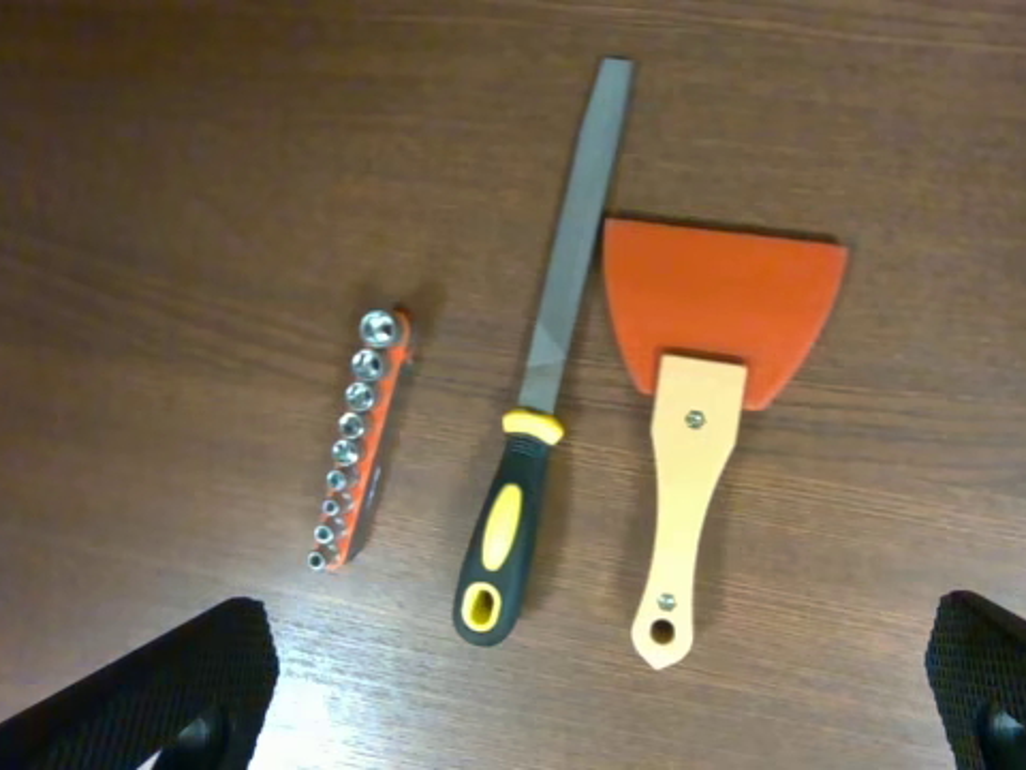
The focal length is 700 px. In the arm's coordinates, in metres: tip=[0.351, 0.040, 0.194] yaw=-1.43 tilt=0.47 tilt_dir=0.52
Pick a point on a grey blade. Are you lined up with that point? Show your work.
Grey blade: pixel (601, 127)
Going straight down, the gripper lands at: (692, 462)
Error right in the picture ≈ -0.040 m
Error up in the picture ≈ 0.139 m
Picture right, in the arm's axes = (cos(yaw), sin(yaw)) = (cos(-1.43), sin(-1.43)) = (0.140, -0.990)
Picture up, in the arm's axes = (-sin(yaw), cos(yaw)) = (0.990, 0.140)
Move = error right × picture right + error up × picture up = -0.040 × (0.140, -0.990) + 0.139 × (0.990, 0.140) = (0.132, 0.059) m
New position = tip + move = (0.351, 0.040) + (0.132, 0.059) = (0.483, 0.099) m
Distance to move = √(0.132² + 0.059²) = 0.145 m
Lined up (within 0.02 m)? 0.145 ≥ 0.02, so no
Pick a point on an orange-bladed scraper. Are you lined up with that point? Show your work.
Orange-bladed scraper: pixel (721, 296)
Going straight down, the gripper lands at: (692, 462)
Error right in the picture ≈ 0.011 m
Error up in the picture ≈ 0.067 m
Picture right, in the arm's axes = (cos(yaw), sin(yaw)) = (cos(-1.43), sin(-1.43)) = (0.140, -0.990)
Picture up, in the arm's axes = (-sin(yaw), cos(yaw)) = (0.990, 0.140)
Move = error right × picture right + error up × picture up = 0.011 × (0.140, -0.990) + 0.067 × (0.990, 0.140) = (0.068, -0.002) m
New position = tip + move = (0.351, 0.040) + (0.068, -0.002) = (0.419, 0.038) m
Distance to move = √(0.068² + (-0.002)²) = 0.068 m
Lined up (within 0.02 m)? 0.068 ≥ 0.02, so no
